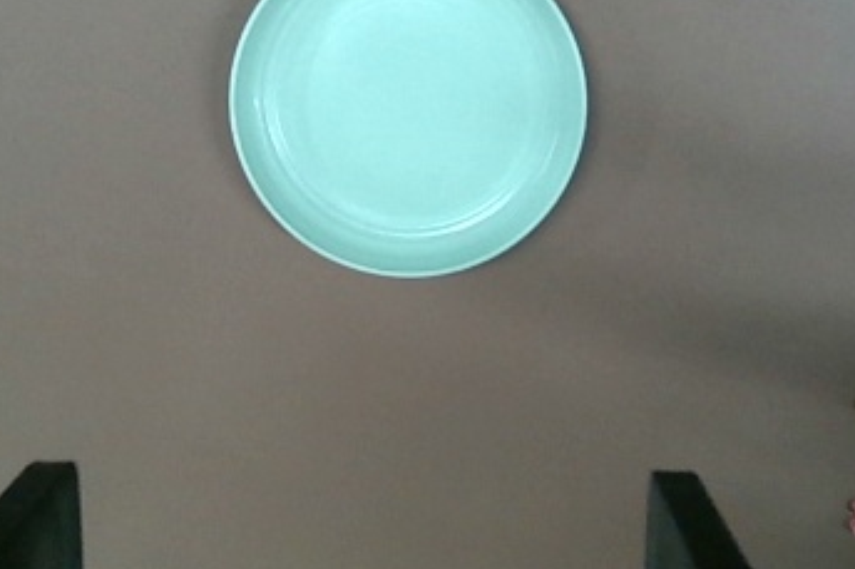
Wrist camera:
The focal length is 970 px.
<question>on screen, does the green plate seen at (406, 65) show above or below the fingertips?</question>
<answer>above</answer>
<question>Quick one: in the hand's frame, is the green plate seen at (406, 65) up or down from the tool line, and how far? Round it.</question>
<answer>3 inches up</answer>
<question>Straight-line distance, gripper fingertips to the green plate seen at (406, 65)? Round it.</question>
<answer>roughly 16 inches</answer>
